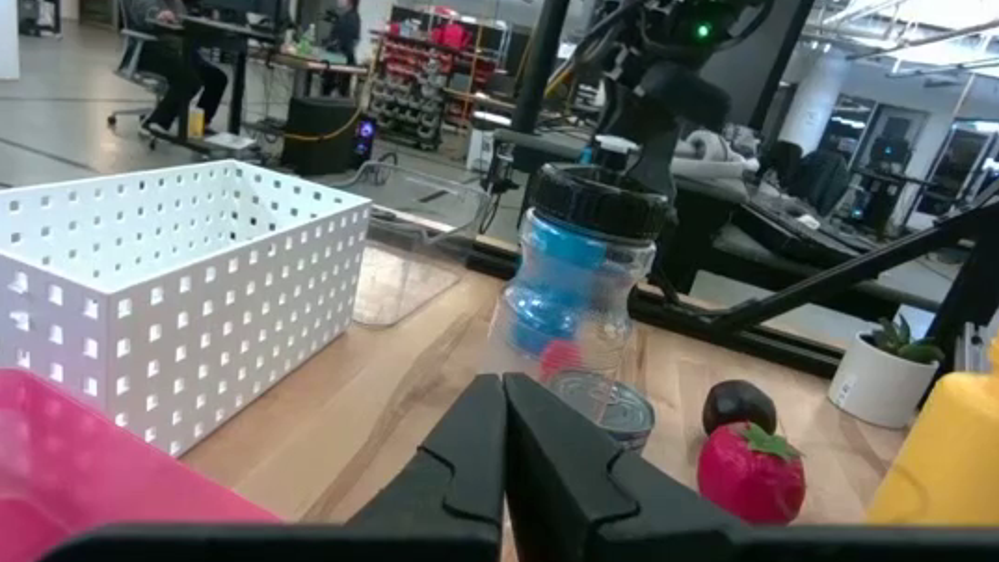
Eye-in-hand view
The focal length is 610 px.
If the two objects switched spots, which would shift left in the camera's view, the black lid or the dark round fruit at x=737, y=402?
the dark round fruit
Moving the center of a region of interest from the dark round fruit at x=737, y=402 over to the black lid, is the horizontal move to the left or right?
left
